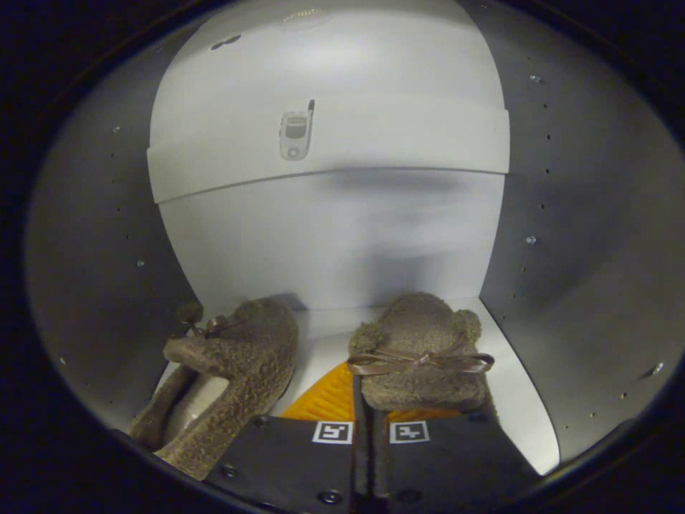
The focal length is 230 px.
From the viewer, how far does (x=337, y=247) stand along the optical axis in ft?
0.66

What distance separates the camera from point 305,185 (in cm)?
17.4

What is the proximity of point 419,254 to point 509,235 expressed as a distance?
3.16 inches

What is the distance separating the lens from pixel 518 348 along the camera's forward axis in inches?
5.13

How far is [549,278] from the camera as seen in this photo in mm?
104

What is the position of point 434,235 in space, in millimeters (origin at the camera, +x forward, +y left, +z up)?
(185, -77, 21)

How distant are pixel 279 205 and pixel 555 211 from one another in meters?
0.20

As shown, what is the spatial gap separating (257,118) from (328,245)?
0.461 feet

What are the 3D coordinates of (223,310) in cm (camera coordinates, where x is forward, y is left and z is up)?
(26.0, 15.1, -7.3)

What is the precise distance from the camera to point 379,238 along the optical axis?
19.3cm

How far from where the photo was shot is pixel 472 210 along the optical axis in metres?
0.17

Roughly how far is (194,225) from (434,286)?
24.8 centimetres

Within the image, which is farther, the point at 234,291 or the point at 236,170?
the point at 234,291

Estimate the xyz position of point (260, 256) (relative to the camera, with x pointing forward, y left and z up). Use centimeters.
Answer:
(21.3, 7.8, 0.1)

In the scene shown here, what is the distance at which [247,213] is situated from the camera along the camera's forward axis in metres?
0.19

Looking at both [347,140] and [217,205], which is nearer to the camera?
[347,140]

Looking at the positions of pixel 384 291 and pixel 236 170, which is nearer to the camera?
pixel 236 170

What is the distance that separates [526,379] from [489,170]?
0.628 ft

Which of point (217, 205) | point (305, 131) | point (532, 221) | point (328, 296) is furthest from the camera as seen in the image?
point (328, 296)

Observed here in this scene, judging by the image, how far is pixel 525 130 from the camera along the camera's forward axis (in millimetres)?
98

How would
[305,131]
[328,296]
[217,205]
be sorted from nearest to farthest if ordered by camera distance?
[305,131], [217,205], [328,296]

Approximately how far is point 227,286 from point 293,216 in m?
0.13

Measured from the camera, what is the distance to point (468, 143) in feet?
0.46
